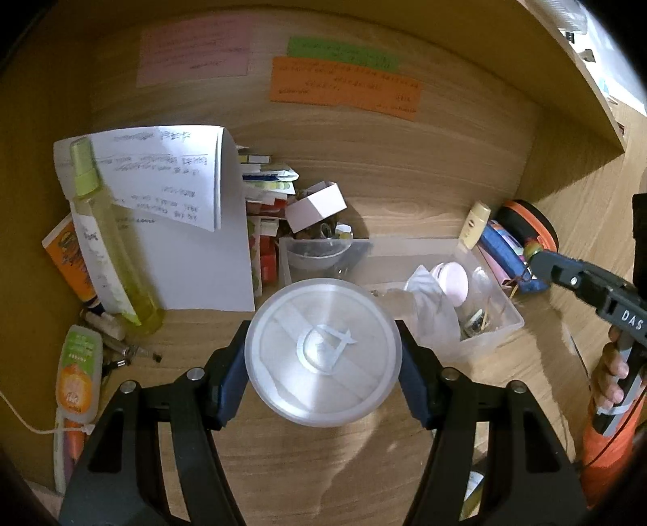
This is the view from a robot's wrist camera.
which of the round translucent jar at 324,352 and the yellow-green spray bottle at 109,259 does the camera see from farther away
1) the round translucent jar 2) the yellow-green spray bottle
2) the yellow-green spray bottle
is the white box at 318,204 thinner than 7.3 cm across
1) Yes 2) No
1) Yes
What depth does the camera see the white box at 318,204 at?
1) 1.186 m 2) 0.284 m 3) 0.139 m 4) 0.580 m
2) 0.284 m
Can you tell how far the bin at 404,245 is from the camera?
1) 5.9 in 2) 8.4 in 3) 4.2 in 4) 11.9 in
4) 11.9 in
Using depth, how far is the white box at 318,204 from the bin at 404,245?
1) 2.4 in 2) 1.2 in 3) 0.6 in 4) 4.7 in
4) 4.7 in
